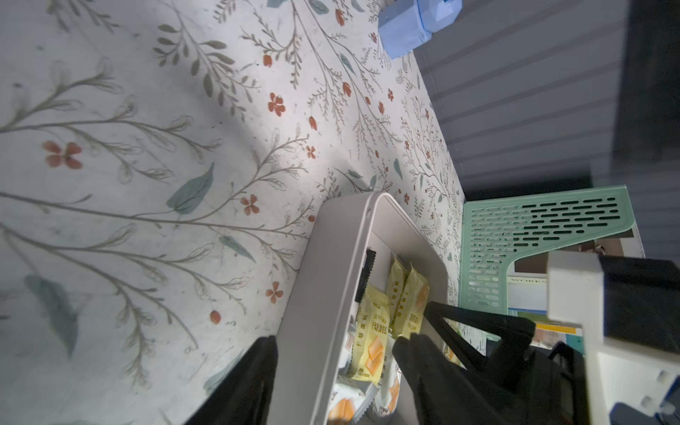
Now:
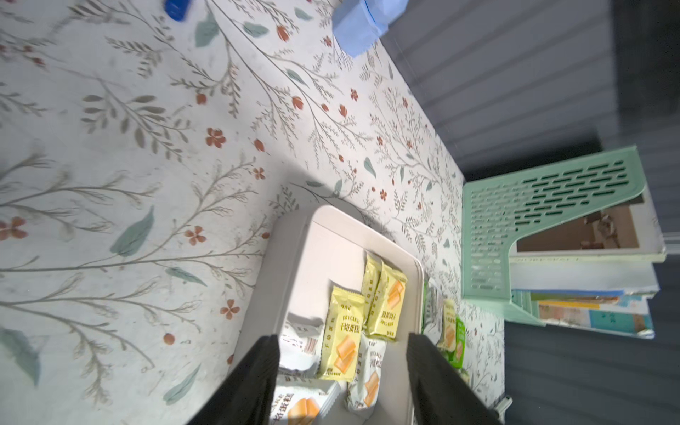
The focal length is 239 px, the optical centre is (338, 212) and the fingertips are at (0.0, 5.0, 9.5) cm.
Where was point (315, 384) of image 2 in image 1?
[354, 384]
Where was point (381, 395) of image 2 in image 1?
[399, 401]
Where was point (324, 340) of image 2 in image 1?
[356, 338]
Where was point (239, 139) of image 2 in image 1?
[296, 112]
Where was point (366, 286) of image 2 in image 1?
[391, 287]
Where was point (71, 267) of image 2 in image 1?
[125, 216]
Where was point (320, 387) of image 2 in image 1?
[359, 388]
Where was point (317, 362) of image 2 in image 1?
[349, 361]
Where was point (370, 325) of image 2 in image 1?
[398, 327]
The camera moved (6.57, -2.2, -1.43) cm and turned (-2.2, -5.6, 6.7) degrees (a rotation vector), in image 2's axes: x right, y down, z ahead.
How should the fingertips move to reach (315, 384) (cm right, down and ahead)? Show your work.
Match in image 1: (354, 384)
Lens distortion: small
Corrected for the turn = (354, 384) rotated by (2.2, 5.6, -6.7) degrees = (396, 369)
Parallax in x = 396 - 315 = 81 px
Pixels from centre = 396 - 338 = 58 px
Depth = (focal length · move right - pixels from centre · move ahead) / parallax = (239 · 6.57 - 58 · (-1.43)) / 81 = (1570.23 - (-82.94)) / 81 = 1653.17 / 81 = 20.4 cm
Right of the camera ≈ -2.0 cm
Down from the camera ≈ 13.8 cm
Offset = (right, down, depth) - fingertips = (-2.0, 13.8, 20.4) - (0.0, 5.0, 9.5) = (-2.0, 8.8, 10.9) cm
Would the fingertips close on that exact spot? no
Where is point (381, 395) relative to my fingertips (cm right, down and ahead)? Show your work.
Match in image 1: (399, 401)
Lens distortion: small
Corrected for the turn = (399, 401) rotated by (2.2, 5.6, -6.7) degrees = (444, 383)
Parallax in x = 444 - 381 = 63 px
Pixels from centre = 444 - 338 = 106 px
Depth = (focal length · move right - pixels from centre · move ahead) / parallax = (239 · 6.57 - 106 · (-1.43)) / 63 = (1570.23 - (-151.58)) / 63 = 1721.81 / 63 = 27.3 cm
Right of the camera ≈ 4.9 cm
Down from the camera ≈ 19.6 cm
Offset = (right, down, depth) - fingertips = (4.9, 19.6, 27.3) - (0.0, 5.0, 9.5) = (4.9, 14.6, 17.8) cm
Would the fingertips close on that exact spot? no
